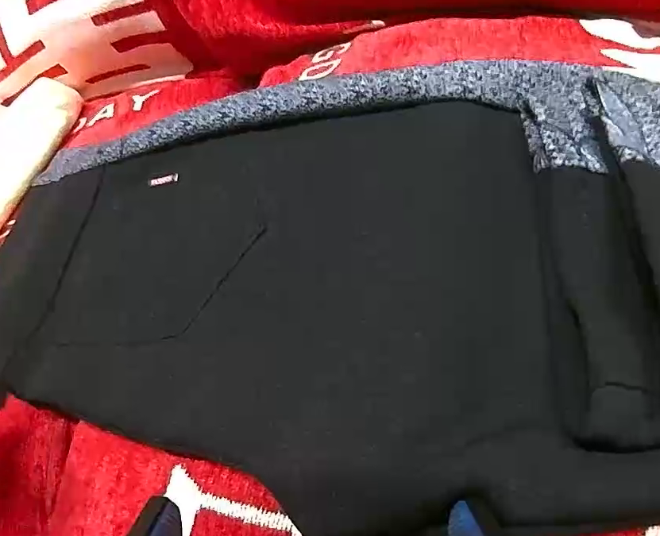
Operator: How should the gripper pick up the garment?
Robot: Pinch the cloth gently and lift slowly.
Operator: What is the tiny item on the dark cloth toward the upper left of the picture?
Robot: A small sewn-on label.
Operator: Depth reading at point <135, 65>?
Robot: 42.5 cm
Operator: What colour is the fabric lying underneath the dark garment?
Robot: The fabric underneath is red with white markings.
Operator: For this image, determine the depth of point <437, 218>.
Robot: 17.3 cm
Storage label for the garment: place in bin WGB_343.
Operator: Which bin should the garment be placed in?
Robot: Bin WGB_343
